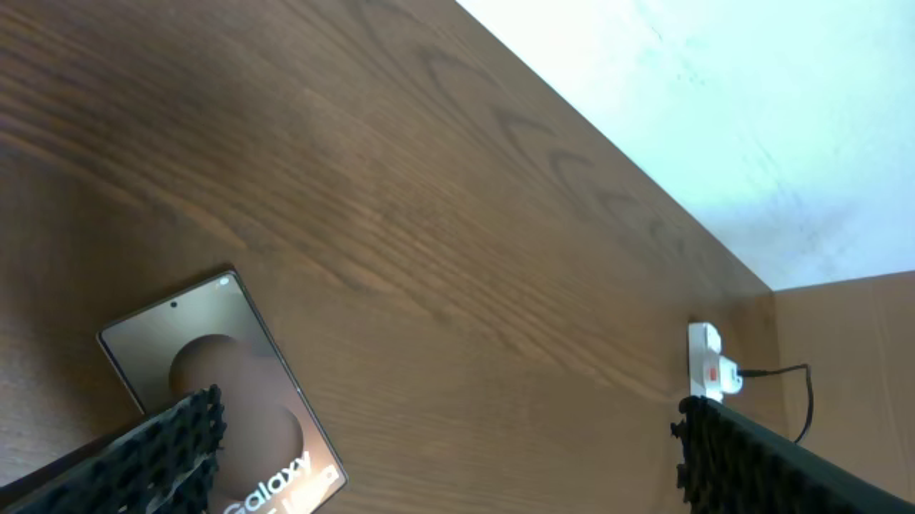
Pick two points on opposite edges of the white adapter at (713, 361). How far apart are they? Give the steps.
True size ≈ 5.8 cm
Opposite edges: (690, 363), (731, 360)
Size in pixels = √((731 - 690)² + (363 - 360)²) = 41 px
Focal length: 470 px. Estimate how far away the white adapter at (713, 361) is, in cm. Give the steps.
Distance = focal length · true size / size in pixels = 470 · 5.8 / 41 = 66.5 cm
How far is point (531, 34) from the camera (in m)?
0.544
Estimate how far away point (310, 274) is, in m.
0.336
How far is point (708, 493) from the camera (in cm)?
8.6
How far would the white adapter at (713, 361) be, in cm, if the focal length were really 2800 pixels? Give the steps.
Distance = focal length · true size / size in pixels = 2800 · 5.8 / 41 = 396.1 cm
